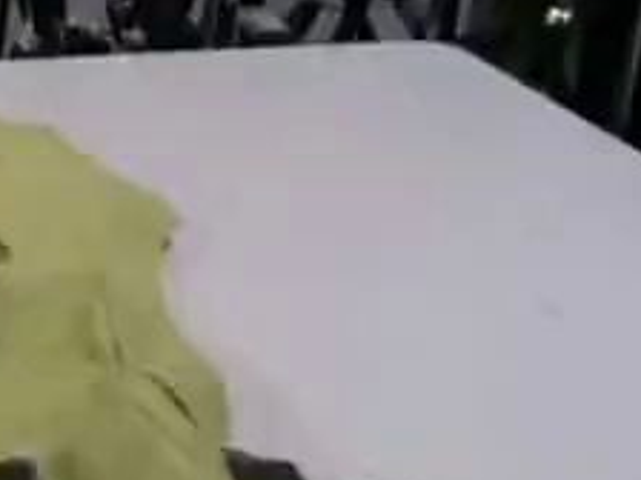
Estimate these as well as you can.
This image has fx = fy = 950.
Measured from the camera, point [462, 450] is 26 cm away.
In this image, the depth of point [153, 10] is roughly 113 cm.
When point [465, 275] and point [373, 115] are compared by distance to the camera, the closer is point [465, 275].
